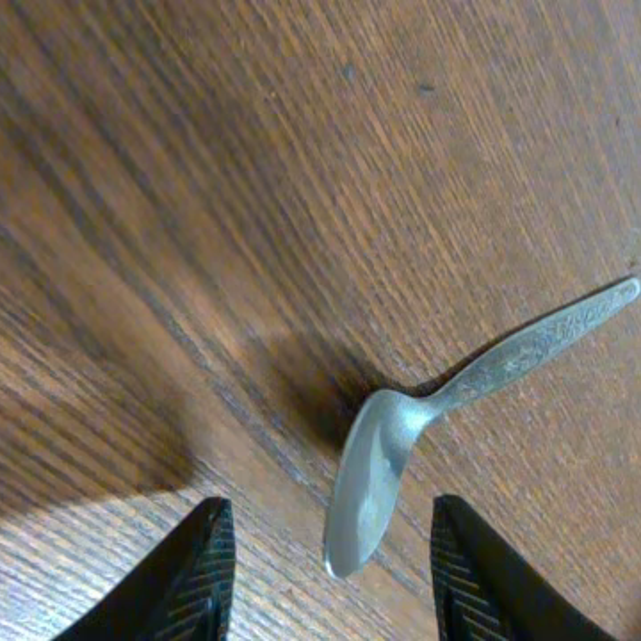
### Horizontal alignment with the thin metal utensil requires moving which way, left or right?
Right

### In gripper-forward terms, how far away is the thin metal utensil from the tips?
36 mm

